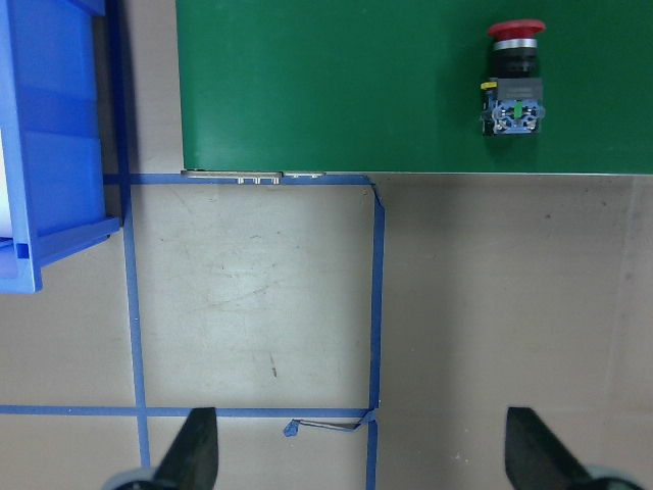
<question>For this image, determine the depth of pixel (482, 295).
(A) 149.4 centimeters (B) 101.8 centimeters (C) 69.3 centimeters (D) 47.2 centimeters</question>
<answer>(D)</answer>
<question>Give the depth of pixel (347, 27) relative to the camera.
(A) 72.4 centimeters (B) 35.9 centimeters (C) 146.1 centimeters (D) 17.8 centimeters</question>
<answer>(B)</answer>
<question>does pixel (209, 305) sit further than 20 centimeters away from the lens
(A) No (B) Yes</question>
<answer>(B)</answer>
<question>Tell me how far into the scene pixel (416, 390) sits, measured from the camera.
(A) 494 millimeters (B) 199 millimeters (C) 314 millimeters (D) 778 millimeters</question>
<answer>(A)</answer>
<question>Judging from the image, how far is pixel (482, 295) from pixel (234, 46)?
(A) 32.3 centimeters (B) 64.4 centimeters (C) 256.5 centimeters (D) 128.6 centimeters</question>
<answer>(A)</answer>
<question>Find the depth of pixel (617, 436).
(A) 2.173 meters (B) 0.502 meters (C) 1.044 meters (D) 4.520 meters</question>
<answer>(B)</answer>
